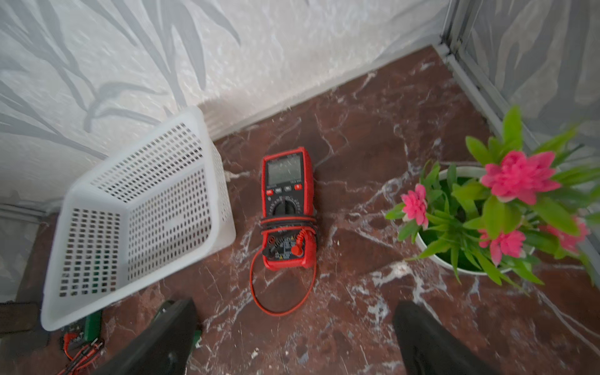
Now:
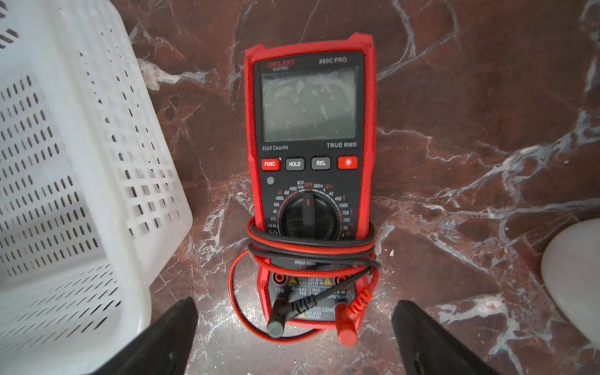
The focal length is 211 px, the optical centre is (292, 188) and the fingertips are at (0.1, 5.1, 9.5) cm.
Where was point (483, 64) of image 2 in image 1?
[361, 151]
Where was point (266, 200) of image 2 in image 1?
[267, 206]
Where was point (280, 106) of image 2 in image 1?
[274, 172]
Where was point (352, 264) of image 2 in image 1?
[300, 224]
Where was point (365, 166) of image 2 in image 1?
[304, 187]
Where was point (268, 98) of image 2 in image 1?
[270, 170]
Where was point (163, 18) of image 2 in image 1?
[236, 155]
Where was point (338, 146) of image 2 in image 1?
[294, 182]
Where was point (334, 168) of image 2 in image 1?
[293, 189]
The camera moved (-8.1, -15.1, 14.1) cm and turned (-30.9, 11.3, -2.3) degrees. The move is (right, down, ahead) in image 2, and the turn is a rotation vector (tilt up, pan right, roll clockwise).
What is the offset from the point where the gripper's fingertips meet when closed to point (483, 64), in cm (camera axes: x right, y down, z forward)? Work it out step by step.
In image 1: (361, 151)
Lens distortion: small
Without the rotation = (361, 151) rotated by (30.9, -11.3, 2.3) degrees = (333, 15)
Parallax in x = 333 - 483 = -150 px
Pixels from centre = 333 - 292 = 41 px
Depth = (focal length · move right - pixels from centre · move ahead) / parallax = (211 · (-8.1) - 41 · 14.1) / (-150) = (-1709.1 - 578.1) / (-150) = -2287.2 / (-150) = 15.2 cm
Right of the camera ≈ 13.8 cm
Down from the camera ≈ -8.3 cm
From the fingertips = (right, down, depth) - fingertips = (13.8, -8.3, 15.2) - (0.1, 5.1, 9.5) = (13.7, -13.4, 5.7) cm
Would the fingertips close on that exact spot? no
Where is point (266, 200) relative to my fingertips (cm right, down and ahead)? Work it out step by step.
In image 1: (267, 206)
Lens distortion: small
Without the rotation = (267, 206) rotated by (30.9, -11.3, 2.3) degrees = (218, 80)
Parallax in y = 80 - 200 = -120 px
Pixels from centre = 80 - 188 = -108 px
Depth = (focal length · move down - pixels from centre · move ahead) / parallax = (211 · (-15.1) - (-108) · 14.1) / (-120) = (-3186.1 - (-1522.8)) / (-120) = -1663.3 / (-120) = 13.9 cm
Right of the camera = (x - centre x) · depth / focal length = (266 - 292) · 13.9 / 211 = -1.7 cm
Down from the camera = (y - centre y) · depth / focal length = (200 - 188) · 13.9 / 211 = 0.8 cm
From the fingertips = (right, down, depth) - fingertips = (-1.7, 0.8, 13.9) - (0.1, 5.1, 9.5) = (-1.8, -4.3, 4.4) cm
Would the fingertips close on that exact spot? no
